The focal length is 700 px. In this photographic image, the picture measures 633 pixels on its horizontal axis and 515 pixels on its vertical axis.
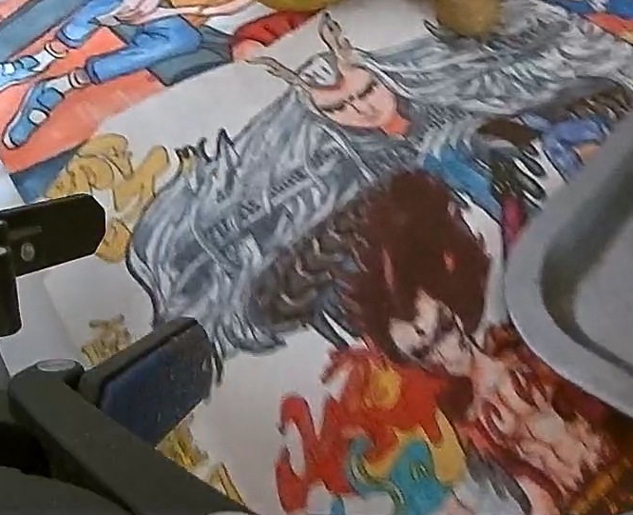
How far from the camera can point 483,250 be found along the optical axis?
0.716 feet

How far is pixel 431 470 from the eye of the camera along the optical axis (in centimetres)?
18.9

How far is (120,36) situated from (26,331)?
6.28 inches

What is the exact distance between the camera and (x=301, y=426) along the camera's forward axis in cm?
19.4

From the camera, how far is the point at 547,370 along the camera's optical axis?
0.654 feet

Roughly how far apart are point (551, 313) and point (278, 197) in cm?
10.2

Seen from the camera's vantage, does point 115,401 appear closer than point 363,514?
Yes

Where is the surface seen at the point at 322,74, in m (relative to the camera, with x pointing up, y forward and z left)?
(0.076, 0.293, -0.002)

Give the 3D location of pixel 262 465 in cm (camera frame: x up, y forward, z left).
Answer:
(-5.7, 18.9, 1.6)

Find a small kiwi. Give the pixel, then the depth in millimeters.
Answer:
(466,1), 279 millimeters

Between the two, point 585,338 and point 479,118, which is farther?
point 479,118

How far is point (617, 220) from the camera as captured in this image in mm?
222

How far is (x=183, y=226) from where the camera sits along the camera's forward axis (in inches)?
9.51

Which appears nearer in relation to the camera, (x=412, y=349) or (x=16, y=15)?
(x=412, y=349)

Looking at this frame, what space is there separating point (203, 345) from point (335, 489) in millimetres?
84

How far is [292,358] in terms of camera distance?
20.3cm

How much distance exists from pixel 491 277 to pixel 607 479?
71mm

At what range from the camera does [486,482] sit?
7.27 inches
